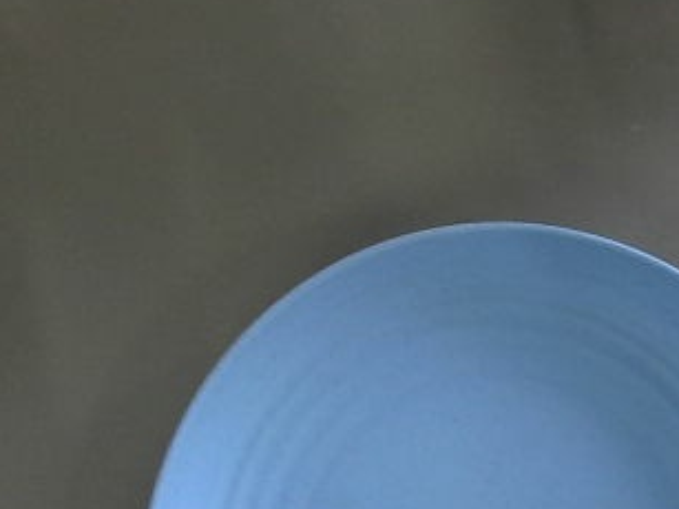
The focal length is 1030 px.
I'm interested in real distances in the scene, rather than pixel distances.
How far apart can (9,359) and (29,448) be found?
0.03 metres

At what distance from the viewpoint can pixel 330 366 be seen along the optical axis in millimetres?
334

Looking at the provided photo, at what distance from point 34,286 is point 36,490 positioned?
0.221 ft

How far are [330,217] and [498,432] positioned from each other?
0.09 m

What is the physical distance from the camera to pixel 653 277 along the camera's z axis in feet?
1.09

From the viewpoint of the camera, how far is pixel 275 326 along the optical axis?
0.32 metres

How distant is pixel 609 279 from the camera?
0.34 meters

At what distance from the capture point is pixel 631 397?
339 millimetres

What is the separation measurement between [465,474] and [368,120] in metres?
0.13

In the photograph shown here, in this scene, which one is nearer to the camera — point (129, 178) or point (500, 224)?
point (500, 224)

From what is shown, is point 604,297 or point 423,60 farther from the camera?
point 423,60

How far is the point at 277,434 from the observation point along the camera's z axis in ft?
1.08

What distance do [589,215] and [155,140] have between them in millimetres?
151

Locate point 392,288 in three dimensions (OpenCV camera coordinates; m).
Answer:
(0.017, 0.011, 0.333)

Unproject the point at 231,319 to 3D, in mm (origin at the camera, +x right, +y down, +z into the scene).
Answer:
(-36, 22, 348)

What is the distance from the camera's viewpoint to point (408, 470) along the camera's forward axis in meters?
0.34

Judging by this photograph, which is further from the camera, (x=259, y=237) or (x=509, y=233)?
(x=259, y=237)

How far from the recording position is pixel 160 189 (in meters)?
0.35

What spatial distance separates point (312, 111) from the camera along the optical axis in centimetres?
36.0

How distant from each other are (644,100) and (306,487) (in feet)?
0.58

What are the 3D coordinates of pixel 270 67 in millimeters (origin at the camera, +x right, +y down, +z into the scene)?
(-23, -64, 363)
